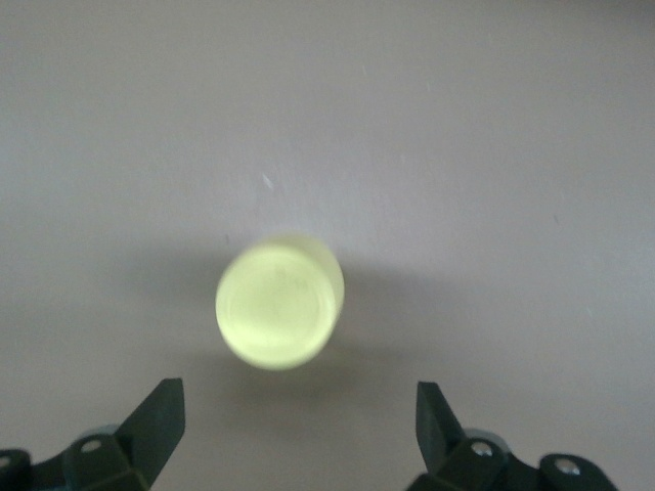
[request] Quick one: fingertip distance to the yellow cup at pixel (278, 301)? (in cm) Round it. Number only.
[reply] 4
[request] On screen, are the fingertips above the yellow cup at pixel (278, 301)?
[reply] no
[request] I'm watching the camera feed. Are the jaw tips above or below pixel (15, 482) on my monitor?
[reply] above
